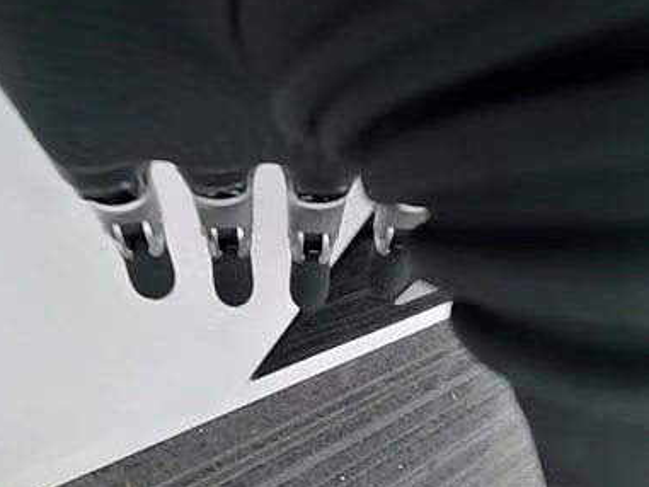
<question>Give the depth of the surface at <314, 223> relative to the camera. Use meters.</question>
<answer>I'd estimate 0.150 meters.</answer>
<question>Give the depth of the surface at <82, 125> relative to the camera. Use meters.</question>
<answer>I'd estimate 0.087 meters.</answer>
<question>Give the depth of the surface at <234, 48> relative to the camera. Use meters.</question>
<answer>I'd estimate 0.073 meters.</answer>
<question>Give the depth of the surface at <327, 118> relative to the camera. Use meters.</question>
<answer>I'd estimate 0.075 meters.</answer>
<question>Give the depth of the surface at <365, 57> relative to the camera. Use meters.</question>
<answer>I'd estimate 0.064 meters.</answer>
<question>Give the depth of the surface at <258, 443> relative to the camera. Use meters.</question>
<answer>I'd estimate 0.623 meters.</answer>
